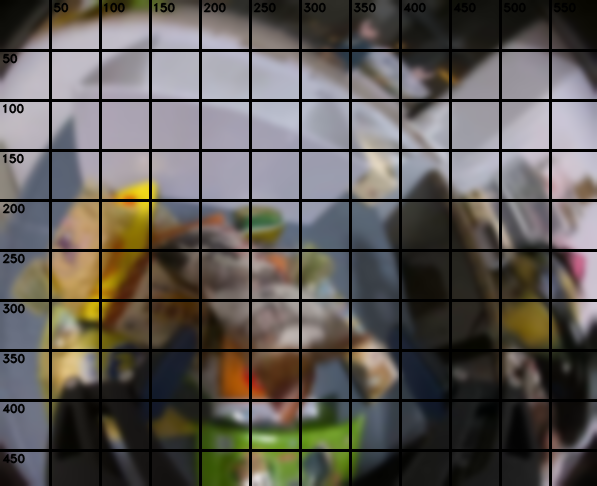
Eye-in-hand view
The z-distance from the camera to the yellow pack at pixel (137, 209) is 6 in.
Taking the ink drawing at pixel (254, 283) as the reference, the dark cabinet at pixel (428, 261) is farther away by 42 in.
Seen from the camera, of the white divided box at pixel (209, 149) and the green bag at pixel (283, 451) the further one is the white divided box.
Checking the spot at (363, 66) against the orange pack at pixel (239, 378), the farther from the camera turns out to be the spot at (363, 66).
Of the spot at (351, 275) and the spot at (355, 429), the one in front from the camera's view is the spot at (355, 429).
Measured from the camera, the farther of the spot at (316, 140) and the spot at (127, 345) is the spot at (316, 140).
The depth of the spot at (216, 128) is 6 in.
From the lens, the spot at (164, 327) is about 5 in away.
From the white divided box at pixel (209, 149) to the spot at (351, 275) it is 9 in.
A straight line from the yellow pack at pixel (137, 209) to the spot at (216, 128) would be 4 in long.
